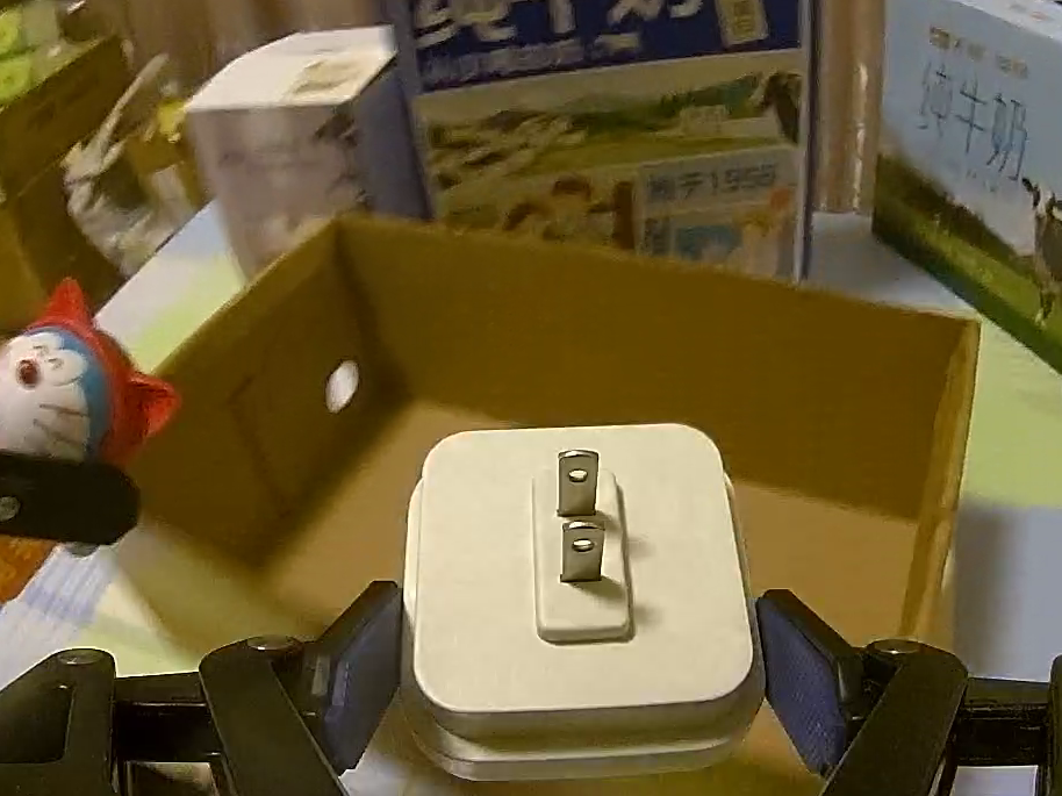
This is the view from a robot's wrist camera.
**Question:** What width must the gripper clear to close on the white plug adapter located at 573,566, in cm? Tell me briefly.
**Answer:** 4.9 cm wide.

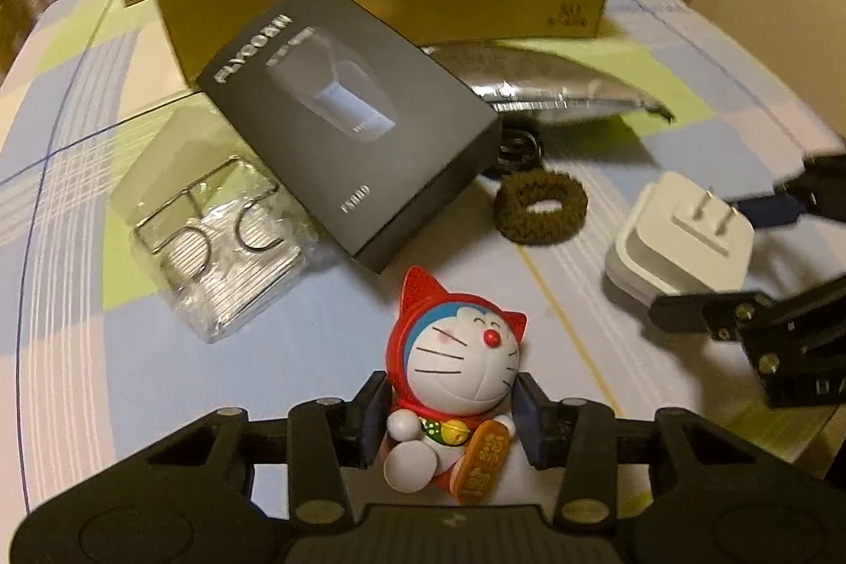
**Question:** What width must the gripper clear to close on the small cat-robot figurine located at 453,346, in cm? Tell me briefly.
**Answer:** 3.6 cm wide.

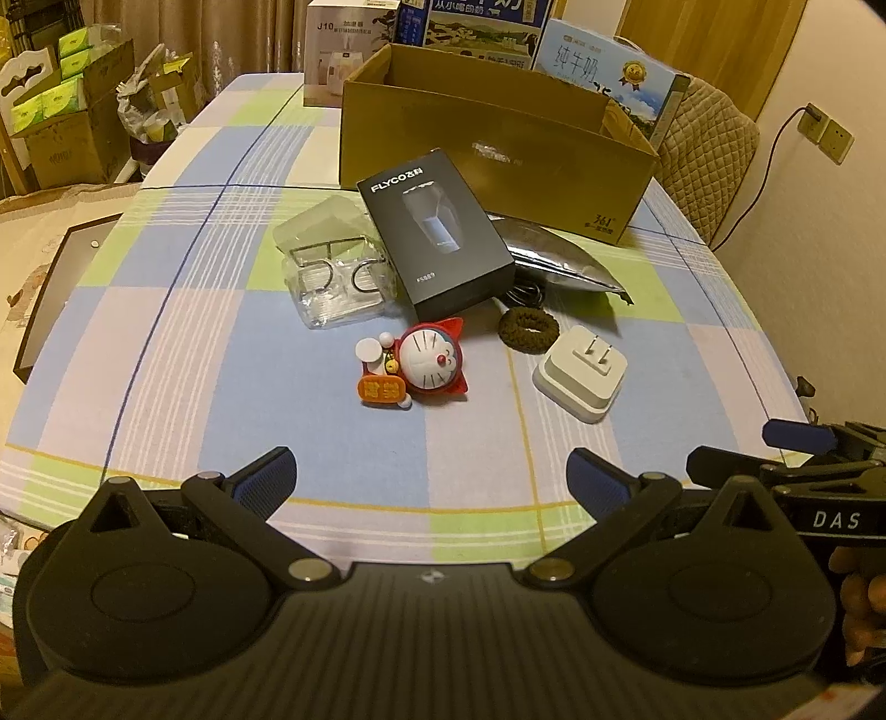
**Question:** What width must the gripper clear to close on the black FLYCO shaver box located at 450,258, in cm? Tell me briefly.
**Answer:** 7.9 cm wide.

